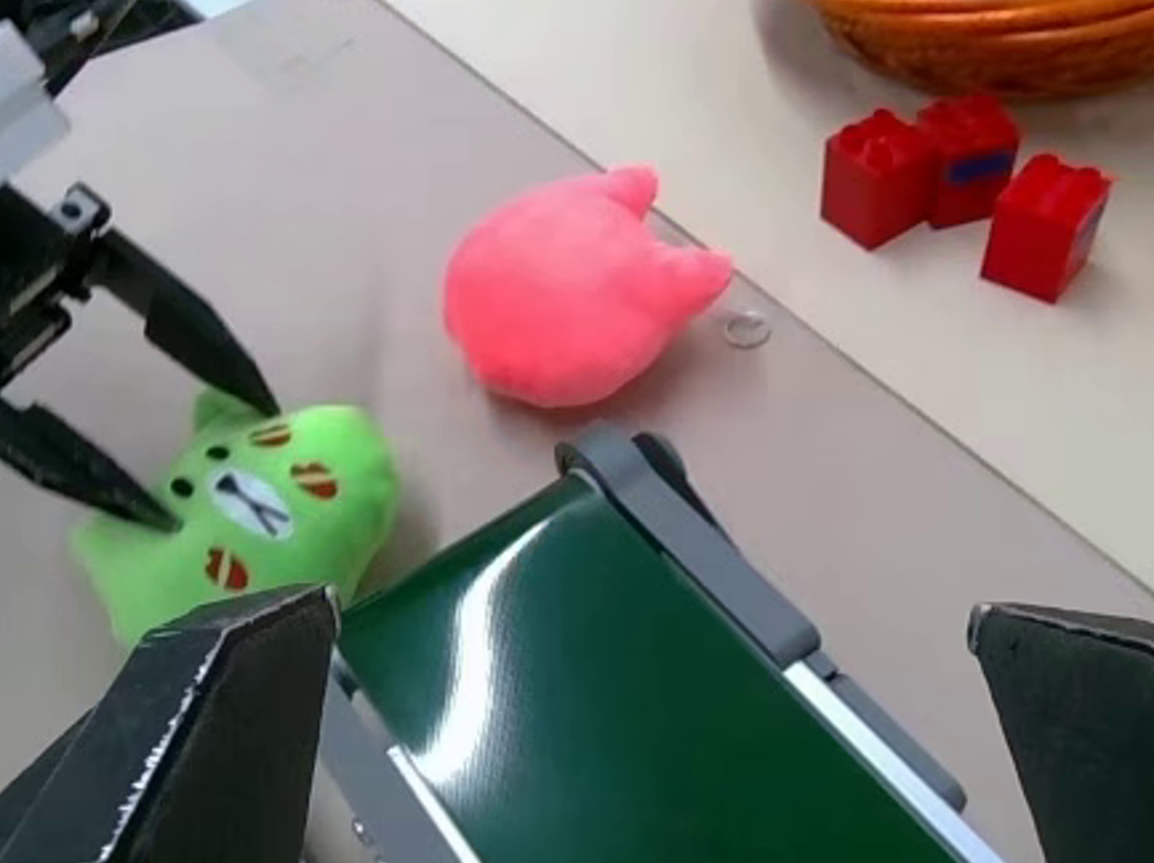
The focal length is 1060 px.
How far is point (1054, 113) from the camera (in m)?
0.450
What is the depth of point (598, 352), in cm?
35.3
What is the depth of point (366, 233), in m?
0.456
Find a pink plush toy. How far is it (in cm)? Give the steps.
Pixel: (563, 296)
Endpoints: (472, 372), (643, 227)
Span in the image = sqrt((643 - 472)^2 + (372 - 227)^2) = 224 px
Physical span: about 7.8 cm
Depth = focal length * physical span / span in the image = 1060 * 7.8 / 224 = 36.9 cm
